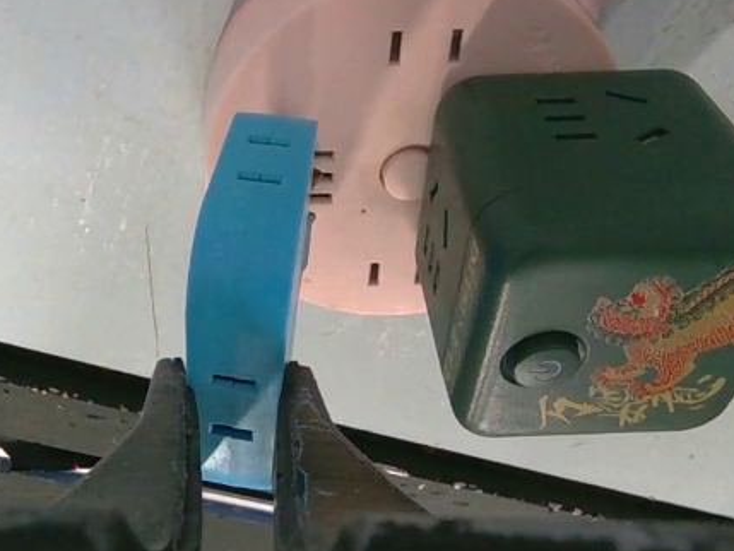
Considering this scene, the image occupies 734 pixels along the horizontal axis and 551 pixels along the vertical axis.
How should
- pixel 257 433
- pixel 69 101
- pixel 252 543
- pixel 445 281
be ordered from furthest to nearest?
pixel 252 543 → pixel 69 101 → pixel 445 281 → pixel 257 433

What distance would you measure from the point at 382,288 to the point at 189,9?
0.09 metres

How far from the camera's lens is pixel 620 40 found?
19.8 centimetres

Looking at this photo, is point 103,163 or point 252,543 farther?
point 252,543

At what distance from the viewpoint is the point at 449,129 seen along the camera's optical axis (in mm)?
157

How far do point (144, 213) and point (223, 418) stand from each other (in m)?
0.12

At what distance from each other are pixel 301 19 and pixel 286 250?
64 mm

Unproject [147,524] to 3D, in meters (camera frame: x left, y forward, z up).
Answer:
(0.021, 0.069, -0.024)

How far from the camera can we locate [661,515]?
1.265ft

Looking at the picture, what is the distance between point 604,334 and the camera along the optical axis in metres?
0.14

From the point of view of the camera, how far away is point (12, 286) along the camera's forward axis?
0.23 meters

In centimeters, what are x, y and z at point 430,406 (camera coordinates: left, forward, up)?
(-2.4, 30.3, -5.3)

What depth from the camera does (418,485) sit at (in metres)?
0.34

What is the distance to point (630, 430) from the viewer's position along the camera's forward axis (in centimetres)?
16.2

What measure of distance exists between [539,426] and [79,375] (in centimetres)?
18.7

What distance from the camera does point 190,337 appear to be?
0.11 metres

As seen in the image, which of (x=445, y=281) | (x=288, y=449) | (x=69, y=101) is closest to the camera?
(x=288, y=449)

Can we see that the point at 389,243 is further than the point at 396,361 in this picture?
No

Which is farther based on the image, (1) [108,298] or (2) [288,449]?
(1) [108,298]

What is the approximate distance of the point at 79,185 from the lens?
0.21m

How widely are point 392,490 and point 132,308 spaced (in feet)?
0.60

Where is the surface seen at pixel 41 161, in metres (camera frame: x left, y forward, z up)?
(0.094, 0.201, 0.033)
